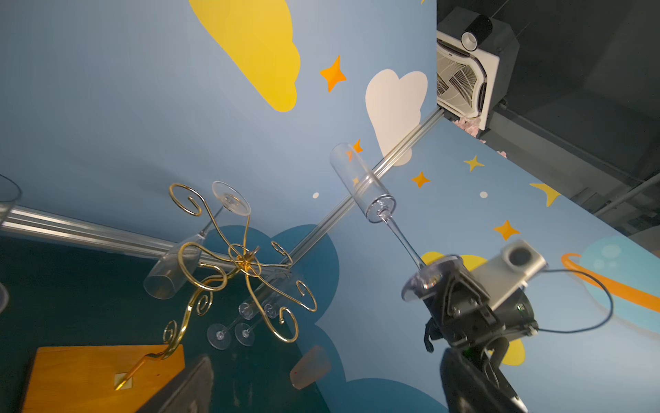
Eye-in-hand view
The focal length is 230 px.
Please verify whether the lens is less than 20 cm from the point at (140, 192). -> No
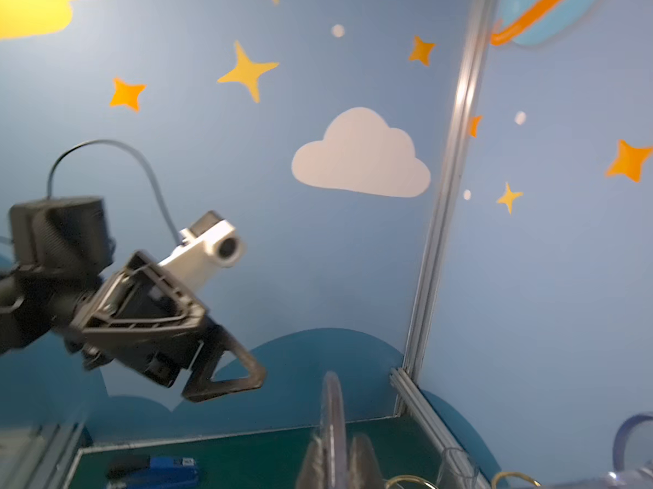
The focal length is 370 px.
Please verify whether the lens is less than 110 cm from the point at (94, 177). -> Yes
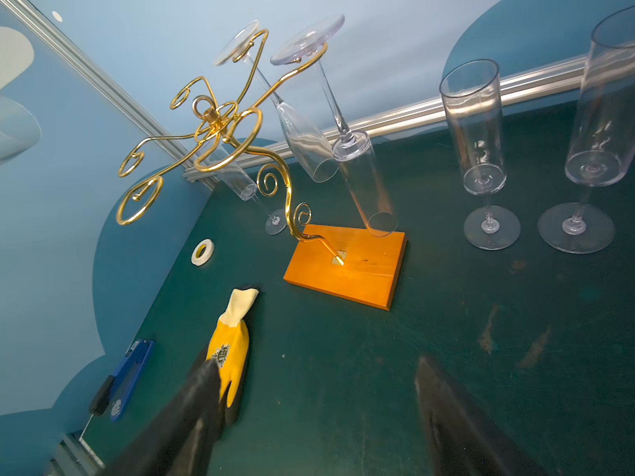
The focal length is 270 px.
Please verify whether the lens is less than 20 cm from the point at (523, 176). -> No
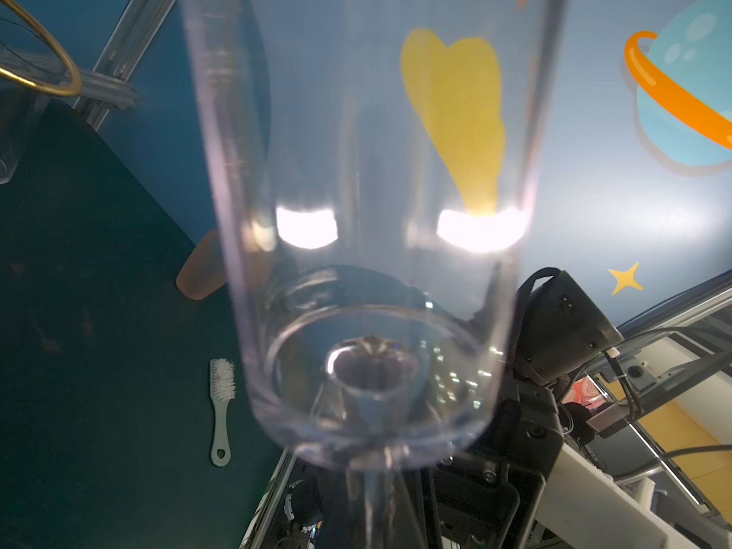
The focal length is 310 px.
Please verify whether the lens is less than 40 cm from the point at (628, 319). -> No
